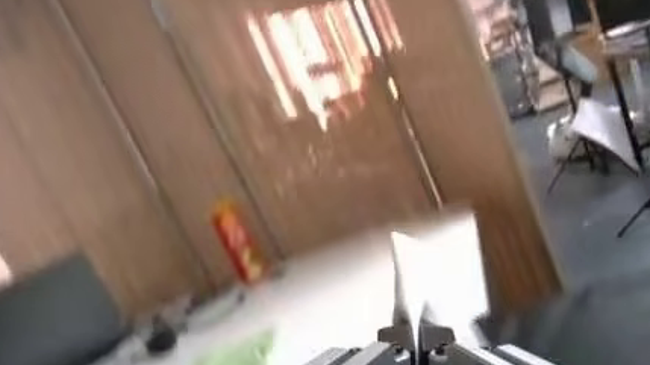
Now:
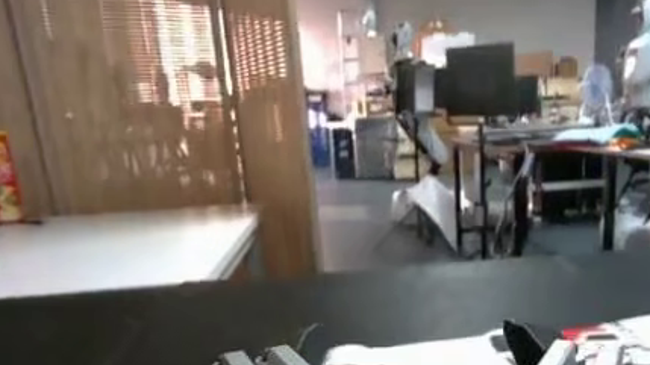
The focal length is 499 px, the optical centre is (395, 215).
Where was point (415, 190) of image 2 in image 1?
[573, 119]
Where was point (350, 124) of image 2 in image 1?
hidden
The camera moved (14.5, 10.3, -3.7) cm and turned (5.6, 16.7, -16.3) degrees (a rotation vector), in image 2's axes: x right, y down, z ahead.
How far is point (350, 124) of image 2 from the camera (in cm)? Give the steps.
Same point in image 1: hidden, so can't triangulate
Depth ≈ 666.5 cm
